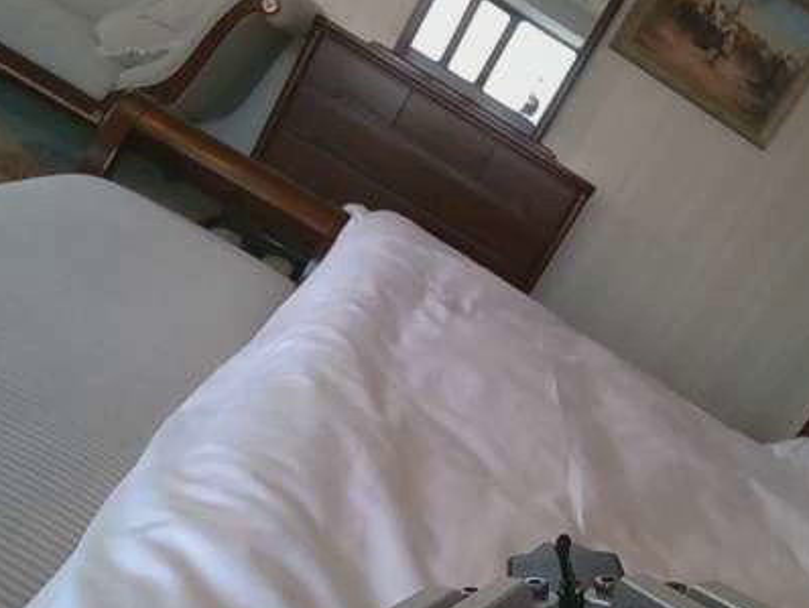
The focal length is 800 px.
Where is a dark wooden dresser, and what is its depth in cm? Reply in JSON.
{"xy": [368, 133], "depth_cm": 290.7}
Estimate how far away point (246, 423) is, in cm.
59.1
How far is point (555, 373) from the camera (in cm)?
115.1
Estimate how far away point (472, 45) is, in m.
3.248
